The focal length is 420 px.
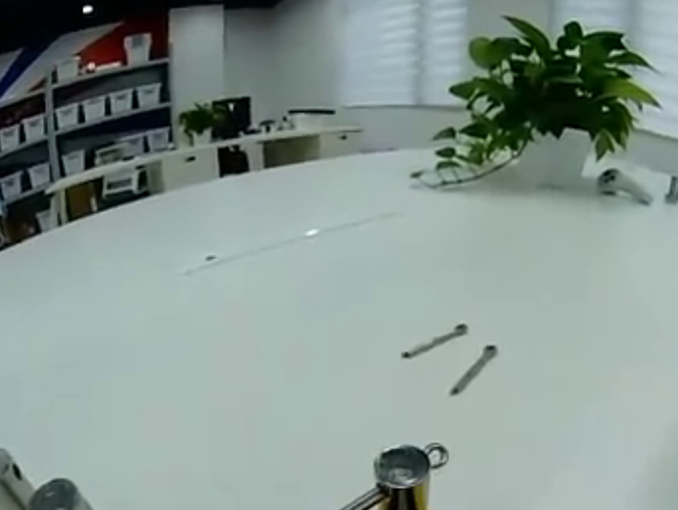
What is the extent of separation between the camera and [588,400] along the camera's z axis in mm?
184

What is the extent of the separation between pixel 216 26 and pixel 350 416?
5643 millimetres

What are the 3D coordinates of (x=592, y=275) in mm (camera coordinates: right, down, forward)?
(233, 10, 340)

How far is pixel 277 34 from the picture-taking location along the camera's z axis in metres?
4.96

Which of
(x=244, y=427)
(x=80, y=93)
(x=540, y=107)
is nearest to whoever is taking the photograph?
(x=244, y=427)

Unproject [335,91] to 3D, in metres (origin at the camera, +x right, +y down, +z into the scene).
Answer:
(-0.083, -1.717, 4.167)

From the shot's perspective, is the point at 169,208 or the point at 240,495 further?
the point at 169,208

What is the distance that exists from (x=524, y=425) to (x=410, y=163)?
3.007 ft

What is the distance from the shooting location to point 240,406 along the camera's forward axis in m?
0.21

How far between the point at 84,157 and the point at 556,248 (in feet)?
16.01

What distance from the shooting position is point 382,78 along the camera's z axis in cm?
356.9

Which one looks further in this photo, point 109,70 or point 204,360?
point 109,70

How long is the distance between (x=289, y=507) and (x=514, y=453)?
102 millimetres

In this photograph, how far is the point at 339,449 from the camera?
173 millimetres

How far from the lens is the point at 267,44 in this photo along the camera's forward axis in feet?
17.14

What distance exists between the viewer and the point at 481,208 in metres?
0.57

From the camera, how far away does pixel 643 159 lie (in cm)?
187.7
